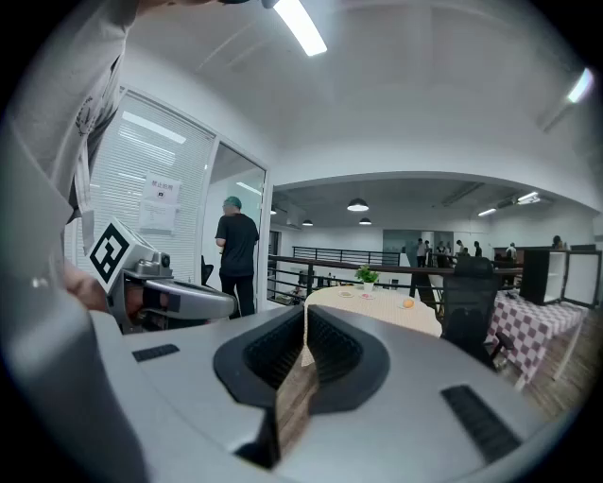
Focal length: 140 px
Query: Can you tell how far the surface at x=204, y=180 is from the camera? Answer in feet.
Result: Around 4.1 feet.
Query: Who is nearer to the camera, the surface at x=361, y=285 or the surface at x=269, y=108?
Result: The surface at x=361, y=285.
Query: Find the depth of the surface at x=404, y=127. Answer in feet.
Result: Around 4.5 feet.
